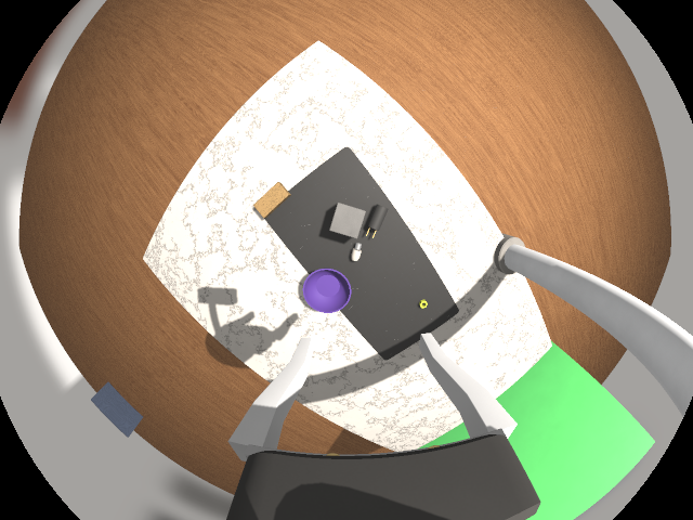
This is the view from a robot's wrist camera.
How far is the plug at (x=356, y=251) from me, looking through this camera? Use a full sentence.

Along the camera's viewing axis, the plug at (x=356, y=251) is 43.8 cm out.

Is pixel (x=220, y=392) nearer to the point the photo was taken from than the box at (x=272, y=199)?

No

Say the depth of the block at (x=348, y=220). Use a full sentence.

The photo places the block at (x=348, y=220) at a depth of 39.0 cm.

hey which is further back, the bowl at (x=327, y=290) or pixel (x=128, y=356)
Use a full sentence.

When the bowl at (x=327, y=290) and pixel (x=128, y=356) are compared by camera distance, the farther is pixel (x=128, y=356).

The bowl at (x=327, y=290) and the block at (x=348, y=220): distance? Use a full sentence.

Measured point to point, the bowl at (x=327, y=290) and the block at (x=348, y=220) are 16.0 cm apart.

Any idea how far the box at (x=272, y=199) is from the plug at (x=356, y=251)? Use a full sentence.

The direct distance between the box at (x=272, y=199) and the plug at (x=356, y=251) works out to 18.8 cm.

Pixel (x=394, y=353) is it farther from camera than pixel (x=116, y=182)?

No

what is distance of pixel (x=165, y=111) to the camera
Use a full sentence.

From where the picture was taken, pixel (x=165, y=111) is about 86.3 cm away.

